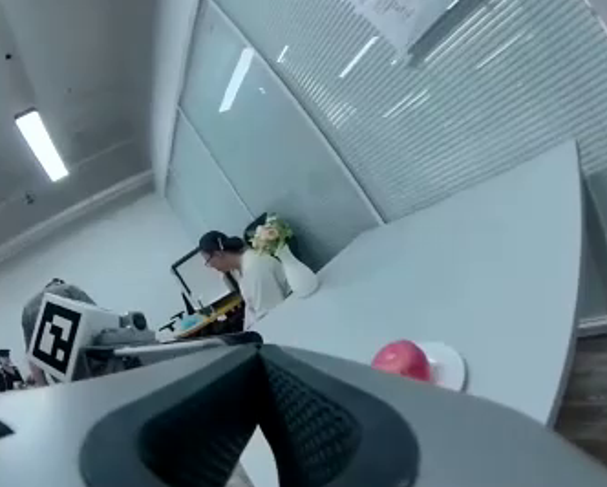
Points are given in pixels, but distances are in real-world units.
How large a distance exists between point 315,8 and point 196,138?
5.774ft

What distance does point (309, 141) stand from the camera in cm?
139.5

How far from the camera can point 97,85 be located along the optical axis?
8.352 feet

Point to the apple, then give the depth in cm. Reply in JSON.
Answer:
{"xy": [401, 357], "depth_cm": 33.0}

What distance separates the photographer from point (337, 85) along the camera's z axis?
3.551 feet

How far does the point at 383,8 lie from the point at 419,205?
0.78m

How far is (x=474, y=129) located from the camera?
0.83 meters

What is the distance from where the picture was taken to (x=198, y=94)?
75.12 inches

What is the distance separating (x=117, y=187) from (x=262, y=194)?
123.21 inches

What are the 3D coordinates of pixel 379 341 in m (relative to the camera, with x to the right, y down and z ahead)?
(0.144, 0.184, 0.511)

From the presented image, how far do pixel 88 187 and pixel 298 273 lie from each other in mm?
4650

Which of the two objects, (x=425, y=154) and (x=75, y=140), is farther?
(x=75, y=140)

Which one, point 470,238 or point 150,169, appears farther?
point 150,169

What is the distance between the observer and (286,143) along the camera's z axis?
1.53m

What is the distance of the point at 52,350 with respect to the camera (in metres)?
0.17

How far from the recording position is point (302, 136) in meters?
1.41

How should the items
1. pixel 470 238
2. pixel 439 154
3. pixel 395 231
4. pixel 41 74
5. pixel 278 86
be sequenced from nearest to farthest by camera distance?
pixel 470 238 < pixel 439 154 < pixel 395 231 < pixel 278 86 < pixel 41 74

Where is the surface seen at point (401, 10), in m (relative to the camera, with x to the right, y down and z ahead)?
(0.354, -0.762, 0.726)
